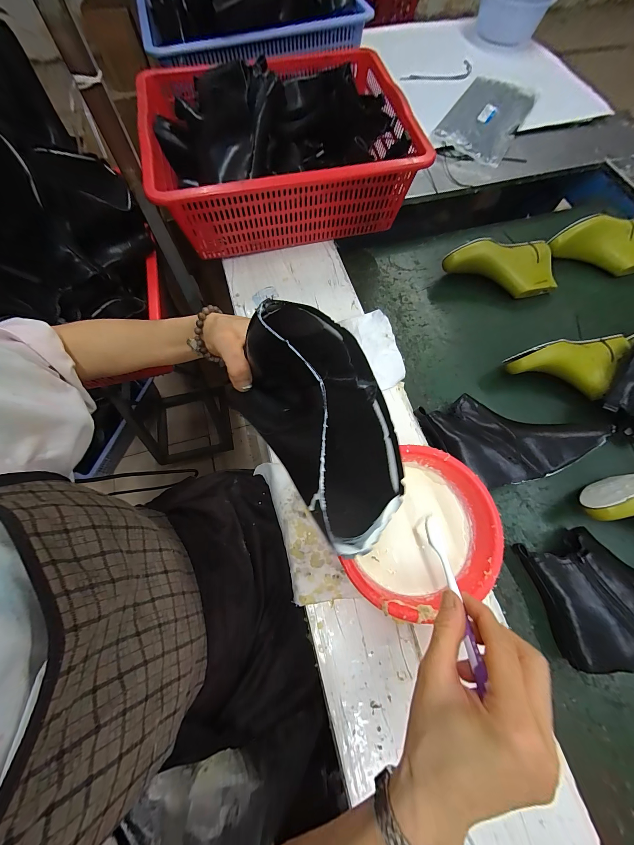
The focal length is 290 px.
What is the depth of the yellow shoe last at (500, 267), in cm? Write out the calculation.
Endpoints: (442, 267), (552, 272)
Physical size ≈ 22.6 cm
Apparent size = √((552 − 442)² + (272 − 267)²) = 110 px
Distance from the camera = focal length × physical size ÷ apparent size = 290 × 22.6 ÷ 110 = 59.6 cm
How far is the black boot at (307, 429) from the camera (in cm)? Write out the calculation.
Endpoints: (254, 312), (393, 514)
Physical size ≈ 22.2 cm
Apparent size = √((393 − 254)² + (514 − 312)²) = 245 px
Distance from the camera = focal length × physical size ÷ apparent size = 290 × 22.2 ÷ 245 = 26.3 cm
